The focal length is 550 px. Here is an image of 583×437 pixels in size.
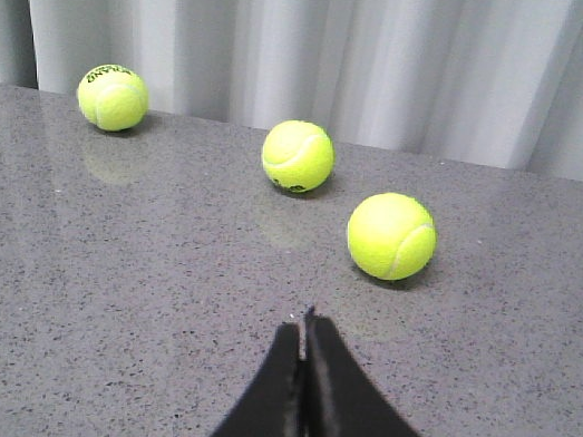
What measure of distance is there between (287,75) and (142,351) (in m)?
0.38

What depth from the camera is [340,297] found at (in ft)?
1.33

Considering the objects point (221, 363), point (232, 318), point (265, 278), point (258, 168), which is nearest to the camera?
point (221, 363)

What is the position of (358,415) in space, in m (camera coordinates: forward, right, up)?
(0.078, 0.009, -0.028)

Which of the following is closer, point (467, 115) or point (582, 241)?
point (582, 241)

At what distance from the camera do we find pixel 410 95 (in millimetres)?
617

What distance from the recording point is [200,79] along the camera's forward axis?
0.63 m

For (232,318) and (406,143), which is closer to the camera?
(232,318)

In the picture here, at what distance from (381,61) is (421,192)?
0.514 feet

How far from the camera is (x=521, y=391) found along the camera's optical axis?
35.2 centimetres

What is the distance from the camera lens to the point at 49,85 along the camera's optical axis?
65.1cm

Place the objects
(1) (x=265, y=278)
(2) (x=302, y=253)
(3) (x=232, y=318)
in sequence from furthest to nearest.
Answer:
(2) (x=302, y=253)
(1) (x=265, y=278)
(3) (x=232, y=318)

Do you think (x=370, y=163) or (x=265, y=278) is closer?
(x=265, y=278)

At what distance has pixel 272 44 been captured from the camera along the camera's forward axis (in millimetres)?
597

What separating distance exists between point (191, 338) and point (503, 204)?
361mm

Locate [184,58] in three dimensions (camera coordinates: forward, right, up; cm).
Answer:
(61.1, -11.9, 17.8)

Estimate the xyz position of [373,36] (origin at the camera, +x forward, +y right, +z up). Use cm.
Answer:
(59.9, 9.0, 19.9)

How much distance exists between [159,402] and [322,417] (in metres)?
0.25

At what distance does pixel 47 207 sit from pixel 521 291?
388 mm

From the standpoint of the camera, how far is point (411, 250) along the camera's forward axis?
0.40 meters

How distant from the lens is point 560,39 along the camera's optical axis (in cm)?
56.8

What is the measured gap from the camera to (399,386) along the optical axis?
34.2cm

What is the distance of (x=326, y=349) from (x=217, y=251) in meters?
0.34
